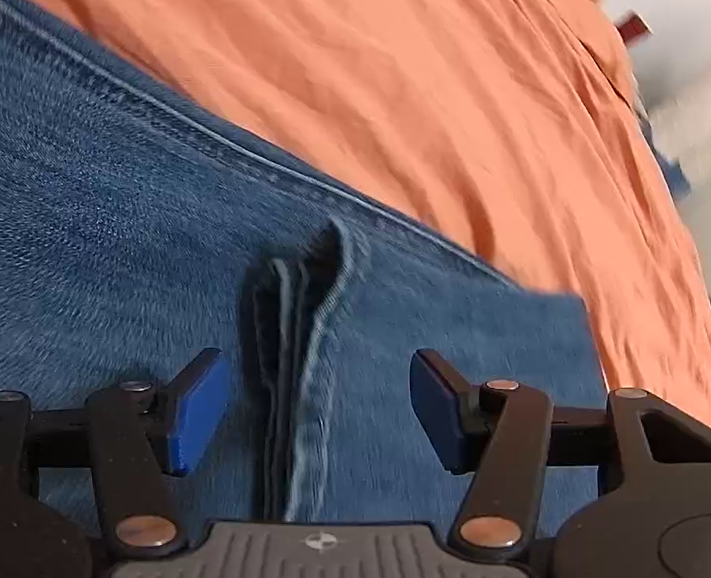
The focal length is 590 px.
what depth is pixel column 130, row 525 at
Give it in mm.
63 mm

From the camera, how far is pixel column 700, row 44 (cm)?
176.4 cm

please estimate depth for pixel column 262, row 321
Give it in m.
0.202 m

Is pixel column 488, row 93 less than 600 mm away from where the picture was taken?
yes

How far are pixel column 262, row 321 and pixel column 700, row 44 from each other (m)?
2.239 m

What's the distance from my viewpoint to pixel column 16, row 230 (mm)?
144 mm

